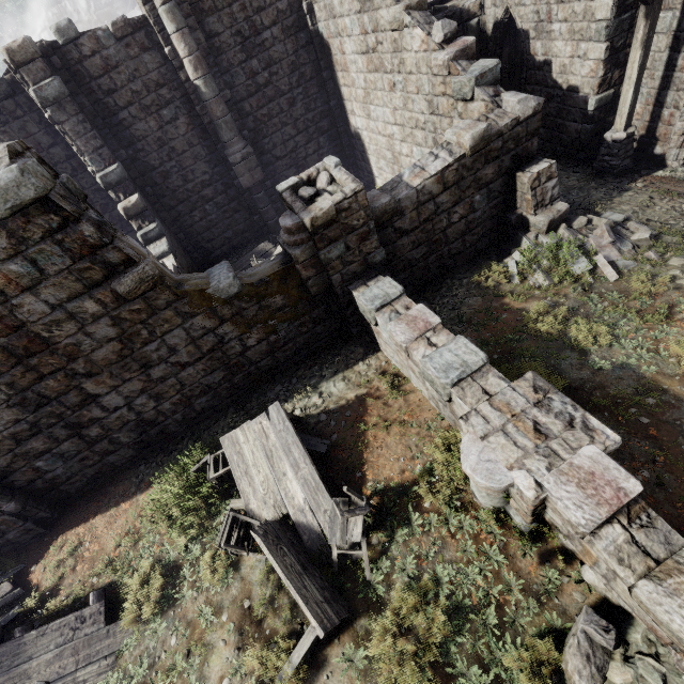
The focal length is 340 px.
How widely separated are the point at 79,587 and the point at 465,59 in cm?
1405

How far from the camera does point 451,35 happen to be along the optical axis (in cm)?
820

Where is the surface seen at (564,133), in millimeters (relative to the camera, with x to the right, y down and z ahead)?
(7396, -6935, 11352)

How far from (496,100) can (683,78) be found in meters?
5.46

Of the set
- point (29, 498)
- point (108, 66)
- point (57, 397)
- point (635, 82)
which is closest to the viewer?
point (57, 397)

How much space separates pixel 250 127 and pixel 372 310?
11.2m

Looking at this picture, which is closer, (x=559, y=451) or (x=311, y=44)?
(x=559, y=451)

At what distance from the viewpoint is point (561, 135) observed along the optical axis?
1159 cm

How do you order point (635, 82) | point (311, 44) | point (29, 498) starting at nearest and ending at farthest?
point (29, 498) → point (635, 82) → point (311, 44)

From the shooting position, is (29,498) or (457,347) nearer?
(457,347)

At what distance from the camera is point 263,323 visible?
25.2 feet

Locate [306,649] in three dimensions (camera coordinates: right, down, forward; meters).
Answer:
(-0.47, 4.01, 4.47)

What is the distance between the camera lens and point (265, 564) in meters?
5.51

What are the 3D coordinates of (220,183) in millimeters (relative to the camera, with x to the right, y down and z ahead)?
(-5007, -6551, 14117)

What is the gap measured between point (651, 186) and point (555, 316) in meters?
6.09

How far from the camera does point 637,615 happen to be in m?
3.67

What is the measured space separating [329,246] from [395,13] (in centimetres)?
679

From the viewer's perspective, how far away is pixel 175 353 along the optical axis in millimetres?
7168

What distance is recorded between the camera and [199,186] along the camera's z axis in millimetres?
13852

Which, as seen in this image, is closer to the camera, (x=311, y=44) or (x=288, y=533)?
(x=288, y=533)

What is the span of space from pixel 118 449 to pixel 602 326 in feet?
34.7

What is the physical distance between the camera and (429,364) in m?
5.40

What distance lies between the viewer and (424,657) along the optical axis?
4.15 m
